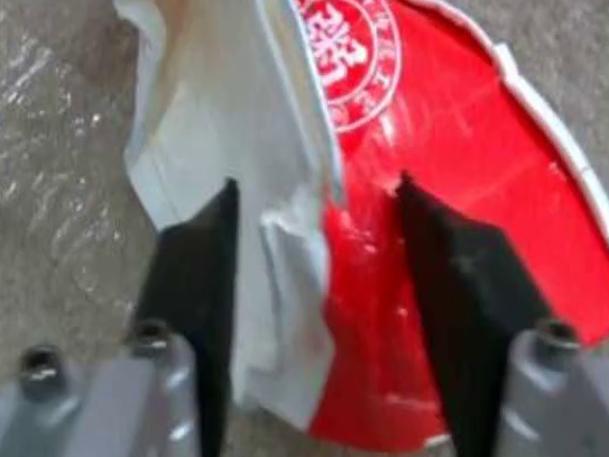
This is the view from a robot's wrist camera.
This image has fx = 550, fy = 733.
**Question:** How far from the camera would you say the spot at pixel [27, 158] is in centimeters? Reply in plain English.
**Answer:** Maybe 17.4 cm.

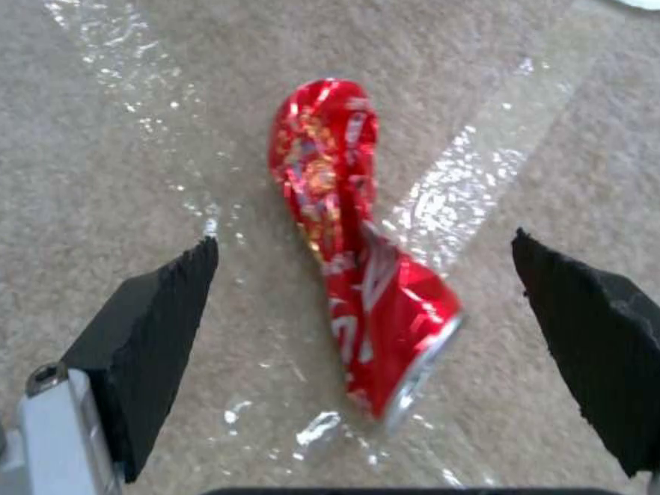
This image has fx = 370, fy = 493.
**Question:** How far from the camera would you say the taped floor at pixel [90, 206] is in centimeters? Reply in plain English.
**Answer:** Maybe 19.3 cm.

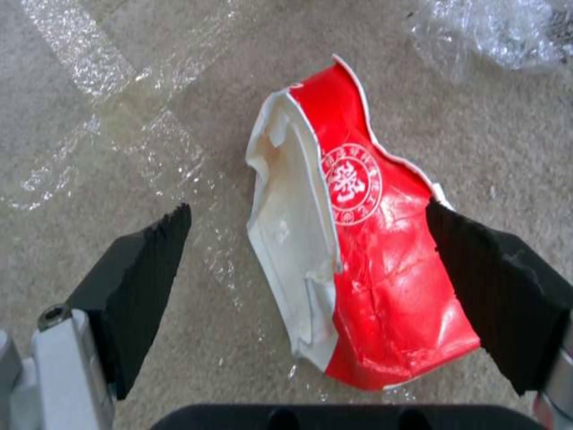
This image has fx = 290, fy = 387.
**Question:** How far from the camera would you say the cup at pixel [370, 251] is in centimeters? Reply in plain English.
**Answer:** Maybe 14.5 cm.

